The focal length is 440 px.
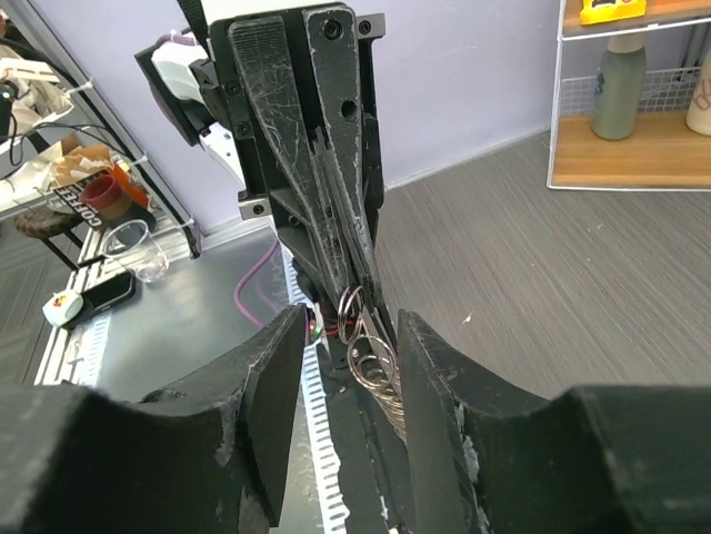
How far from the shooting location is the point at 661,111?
2.368 feet

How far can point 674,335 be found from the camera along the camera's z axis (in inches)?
19.39

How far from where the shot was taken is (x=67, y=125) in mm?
635

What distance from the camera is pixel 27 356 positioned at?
1929 mm

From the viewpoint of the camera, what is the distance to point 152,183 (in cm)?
74.7

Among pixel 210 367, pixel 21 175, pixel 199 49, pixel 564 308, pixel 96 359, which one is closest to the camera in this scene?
pixel 210 367

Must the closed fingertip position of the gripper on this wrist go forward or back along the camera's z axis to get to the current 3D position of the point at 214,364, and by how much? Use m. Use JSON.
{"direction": "back", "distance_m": 0.055}

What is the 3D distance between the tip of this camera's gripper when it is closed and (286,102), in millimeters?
93

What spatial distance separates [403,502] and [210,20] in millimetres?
465

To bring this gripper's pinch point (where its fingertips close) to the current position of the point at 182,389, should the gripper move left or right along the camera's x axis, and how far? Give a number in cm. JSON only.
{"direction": "left", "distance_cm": 2.9}

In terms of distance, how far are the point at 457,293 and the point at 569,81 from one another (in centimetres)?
44.6

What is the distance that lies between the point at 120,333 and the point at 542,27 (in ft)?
2.909

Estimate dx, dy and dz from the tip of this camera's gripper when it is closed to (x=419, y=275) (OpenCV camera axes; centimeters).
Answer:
(9.6, -0.5, 50.5)

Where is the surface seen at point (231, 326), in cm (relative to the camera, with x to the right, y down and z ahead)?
(-19.8, 9.5, 68.7)

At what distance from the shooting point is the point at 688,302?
51.4 centimetres

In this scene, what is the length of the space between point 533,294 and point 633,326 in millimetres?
119

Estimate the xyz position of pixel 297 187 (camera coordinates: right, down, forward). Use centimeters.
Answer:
(-2.4, -3.2, 17.4)

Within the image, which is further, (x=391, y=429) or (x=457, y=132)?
(x=457, y=132)

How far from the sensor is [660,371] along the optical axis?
473 mm

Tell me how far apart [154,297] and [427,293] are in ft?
1.602

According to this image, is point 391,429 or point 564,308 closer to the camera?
point 391,429

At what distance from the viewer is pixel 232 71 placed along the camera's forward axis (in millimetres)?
183

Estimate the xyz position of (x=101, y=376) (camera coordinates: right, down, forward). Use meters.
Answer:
(-0.409, 0.176, 0.690)

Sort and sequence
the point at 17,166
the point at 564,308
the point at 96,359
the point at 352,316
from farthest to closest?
the point at 96,359 > the point at 17,166 > the point at 564,308 > the point at 352,316

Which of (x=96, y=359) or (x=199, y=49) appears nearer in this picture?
(x=199, y=49)

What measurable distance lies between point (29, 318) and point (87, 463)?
8.605 ft

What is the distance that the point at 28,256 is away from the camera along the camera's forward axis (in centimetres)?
249.8
